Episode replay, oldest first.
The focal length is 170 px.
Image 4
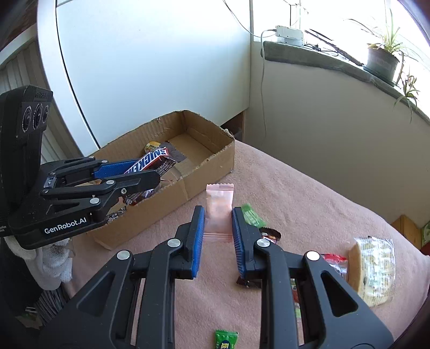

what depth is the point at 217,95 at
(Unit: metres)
0.530 meters.
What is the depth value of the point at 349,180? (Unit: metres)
0.530 meters.
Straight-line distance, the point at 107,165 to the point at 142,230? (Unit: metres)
0.117 meters.
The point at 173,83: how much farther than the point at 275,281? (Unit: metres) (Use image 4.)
0.325 meters.
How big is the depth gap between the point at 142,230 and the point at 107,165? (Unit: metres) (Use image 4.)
0.070 meters.
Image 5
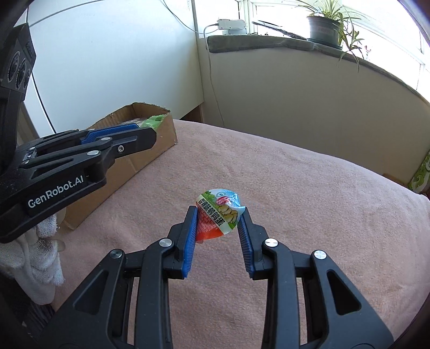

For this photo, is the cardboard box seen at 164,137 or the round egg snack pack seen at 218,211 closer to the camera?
The round egg snack pack.
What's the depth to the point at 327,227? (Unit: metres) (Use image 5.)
0.157 meters.
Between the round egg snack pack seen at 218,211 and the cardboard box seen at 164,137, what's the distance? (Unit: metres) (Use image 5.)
0.203 meters.
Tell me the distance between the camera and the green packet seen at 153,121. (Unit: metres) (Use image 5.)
0.147 meters.
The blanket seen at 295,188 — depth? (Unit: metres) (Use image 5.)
0.204 meters.
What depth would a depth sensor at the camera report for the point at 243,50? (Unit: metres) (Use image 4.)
0.504 meters.
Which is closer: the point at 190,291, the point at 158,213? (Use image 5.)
The point at 190,291.
